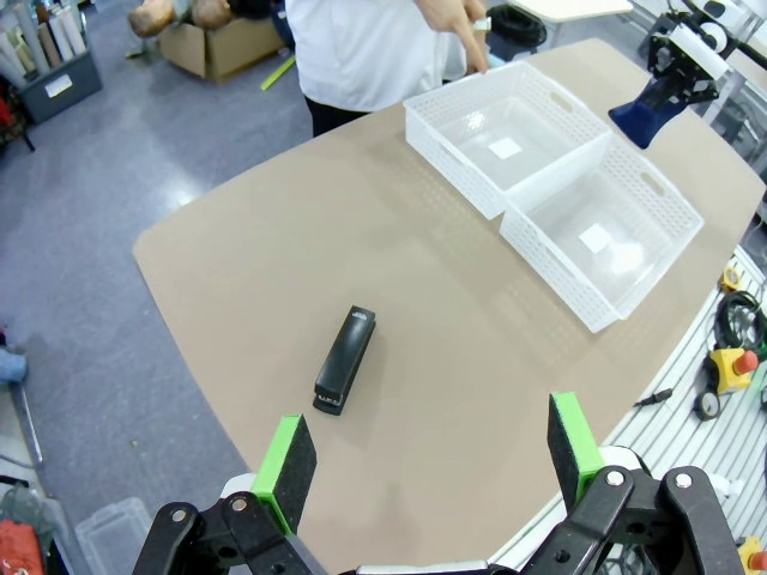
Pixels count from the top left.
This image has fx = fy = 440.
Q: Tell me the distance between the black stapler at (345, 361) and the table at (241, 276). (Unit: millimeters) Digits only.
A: 192
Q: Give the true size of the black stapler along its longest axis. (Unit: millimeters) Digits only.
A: 122
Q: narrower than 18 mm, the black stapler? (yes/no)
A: No.
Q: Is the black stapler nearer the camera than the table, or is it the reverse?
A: black stapler
